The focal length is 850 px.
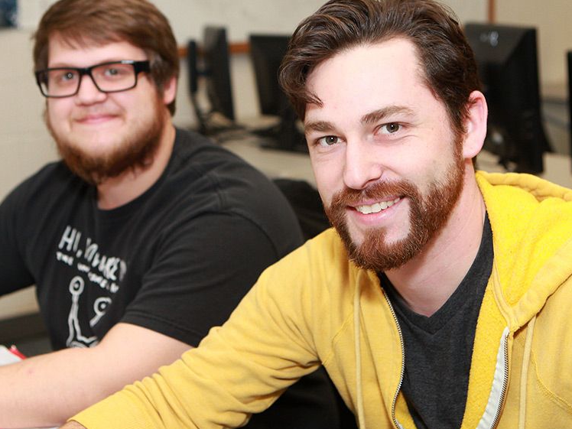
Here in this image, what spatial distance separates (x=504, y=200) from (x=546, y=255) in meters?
0.14

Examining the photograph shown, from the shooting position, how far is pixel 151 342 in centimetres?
136

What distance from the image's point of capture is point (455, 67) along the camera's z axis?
112cm

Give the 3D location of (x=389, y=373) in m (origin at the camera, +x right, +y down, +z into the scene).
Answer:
(0.14, 0.22, 1.17)

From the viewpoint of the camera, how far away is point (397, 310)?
1.20 meters

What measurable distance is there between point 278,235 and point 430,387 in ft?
1.57

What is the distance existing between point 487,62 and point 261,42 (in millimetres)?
1247

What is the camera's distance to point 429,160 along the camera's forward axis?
1.09 meters

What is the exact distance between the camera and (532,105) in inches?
103

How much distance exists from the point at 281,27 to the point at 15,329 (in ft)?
6.25

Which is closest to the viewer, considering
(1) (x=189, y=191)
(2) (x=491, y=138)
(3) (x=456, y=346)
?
(3) (x=456, y=346)

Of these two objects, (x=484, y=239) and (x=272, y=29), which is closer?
(x=484, y=239)

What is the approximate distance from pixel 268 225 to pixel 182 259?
0.59 ft

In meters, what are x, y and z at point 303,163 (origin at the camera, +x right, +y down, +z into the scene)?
(0.07, -0.20, 3.38)

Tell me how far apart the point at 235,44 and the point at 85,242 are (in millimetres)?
2584

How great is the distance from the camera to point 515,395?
107 cm

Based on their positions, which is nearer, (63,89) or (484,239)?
(484,239)

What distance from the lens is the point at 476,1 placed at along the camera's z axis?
15.3 feet

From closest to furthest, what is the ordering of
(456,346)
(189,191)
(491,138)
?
1. (456,346)
2. (189,191)
3. (491,138)

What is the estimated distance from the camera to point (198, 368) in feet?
4.11

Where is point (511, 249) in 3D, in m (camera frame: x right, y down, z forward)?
(0.29, 0.05, 1.09)

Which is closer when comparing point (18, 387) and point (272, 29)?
point (18, 387)

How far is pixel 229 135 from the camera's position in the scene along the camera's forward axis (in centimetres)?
397
